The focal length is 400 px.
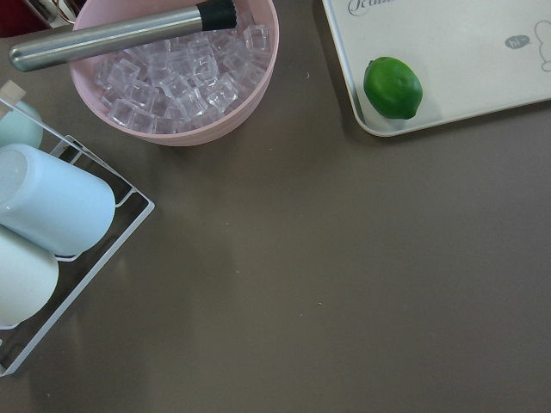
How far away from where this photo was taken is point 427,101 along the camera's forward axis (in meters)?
0.438

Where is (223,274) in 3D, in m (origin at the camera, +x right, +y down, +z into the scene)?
(-0.054, 0.068, 0.415)

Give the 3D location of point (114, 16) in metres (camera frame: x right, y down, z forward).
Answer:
(-0.164, -0.196, 0.408)

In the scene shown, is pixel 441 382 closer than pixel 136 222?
Yes

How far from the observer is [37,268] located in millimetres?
322

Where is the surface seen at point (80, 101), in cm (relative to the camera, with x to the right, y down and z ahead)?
(-23.0, -12.6, 47.1)

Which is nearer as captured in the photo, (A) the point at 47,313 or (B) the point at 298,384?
(B) the point at 298,384

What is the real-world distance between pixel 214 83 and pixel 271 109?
8.4 cm

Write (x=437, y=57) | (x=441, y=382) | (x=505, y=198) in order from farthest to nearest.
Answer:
(x=437, y=57), (x=505, y=198), (x=441, y=382)

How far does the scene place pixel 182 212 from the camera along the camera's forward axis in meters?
0.432

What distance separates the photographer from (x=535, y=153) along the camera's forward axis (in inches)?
16.52

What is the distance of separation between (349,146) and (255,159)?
10.3 centimetres

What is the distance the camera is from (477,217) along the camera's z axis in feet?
1.343

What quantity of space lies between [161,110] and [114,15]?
0.388 feet

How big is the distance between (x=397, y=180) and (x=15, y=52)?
376 mm

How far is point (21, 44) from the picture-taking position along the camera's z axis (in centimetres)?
34.6

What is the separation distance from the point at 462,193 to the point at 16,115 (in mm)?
427

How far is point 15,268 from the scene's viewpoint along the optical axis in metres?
0.301

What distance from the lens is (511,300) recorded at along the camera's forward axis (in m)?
0.389

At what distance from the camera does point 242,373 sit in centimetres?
39.2

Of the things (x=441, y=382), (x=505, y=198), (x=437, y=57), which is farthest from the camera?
(x=437, y=57)

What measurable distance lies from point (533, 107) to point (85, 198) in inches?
17.92

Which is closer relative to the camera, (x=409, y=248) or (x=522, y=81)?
(x=409, y=248)
